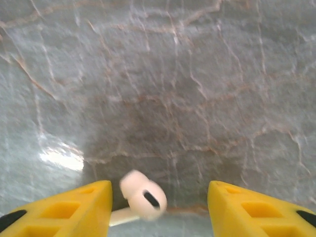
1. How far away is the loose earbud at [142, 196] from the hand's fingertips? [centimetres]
1.3 centimetres
